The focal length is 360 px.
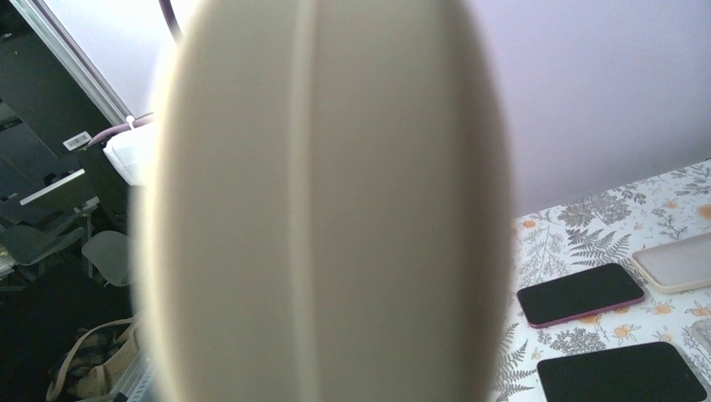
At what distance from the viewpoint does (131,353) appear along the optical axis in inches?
44.76

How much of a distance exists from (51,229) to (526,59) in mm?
3660

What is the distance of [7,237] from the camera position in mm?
2506

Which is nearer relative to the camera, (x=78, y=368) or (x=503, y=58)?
(x=503, y=58)

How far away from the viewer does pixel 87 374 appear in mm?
1103

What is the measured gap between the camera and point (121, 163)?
0.367 m

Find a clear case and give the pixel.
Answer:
(674, 261)

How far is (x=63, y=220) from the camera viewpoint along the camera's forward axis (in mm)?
3063

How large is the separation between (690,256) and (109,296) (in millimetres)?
1733

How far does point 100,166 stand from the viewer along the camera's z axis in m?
0.374

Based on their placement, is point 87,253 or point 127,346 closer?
point 127,346

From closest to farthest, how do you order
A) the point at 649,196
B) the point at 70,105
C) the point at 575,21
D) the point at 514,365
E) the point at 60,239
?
the point at 514,365, the point at 575,21, the point at 649,196, the point at 70,105, the point at 60,239

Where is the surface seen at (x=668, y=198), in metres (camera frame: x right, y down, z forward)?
(0.502, -0.009, 0.574)

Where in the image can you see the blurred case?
[318,202]

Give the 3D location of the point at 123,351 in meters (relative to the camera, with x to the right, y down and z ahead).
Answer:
(-0.753, 0.475, 1.150)

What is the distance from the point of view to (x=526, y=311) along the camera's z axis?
0.517m

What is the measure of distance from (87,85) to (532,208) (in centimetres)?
90.1

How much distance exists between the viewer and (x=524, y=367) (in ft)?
1.509

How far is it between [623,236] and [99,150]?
711 millimetres
